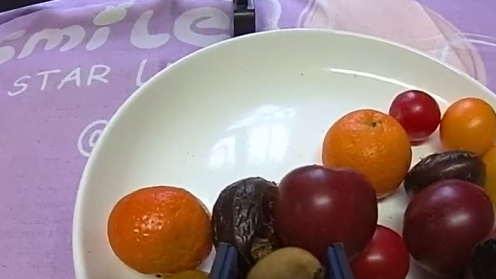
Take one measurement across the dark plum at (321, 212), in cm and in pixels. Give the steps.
True span ≈ 3.8 cm
Opposite edges: (274, 206), (377, 221)
Span in the image = √((377 - 274)² + (221 - 206)²) = 104 px
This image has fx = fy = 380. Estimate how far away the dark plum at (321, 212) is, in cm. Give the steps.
Depth = focal length · true span / span in the image = 380 · 3.8 / 104 = 13.9 cm
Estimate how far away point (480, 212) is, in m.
0.14
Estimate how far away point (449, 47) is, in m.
0.29
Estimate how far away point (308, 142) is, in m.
0.22
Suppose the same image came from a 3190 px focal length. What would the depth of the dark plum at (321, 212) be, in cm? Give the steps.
Depth = focal length · true span / span in the image = 3190 · 3.8 / 104 = 116.6 cm
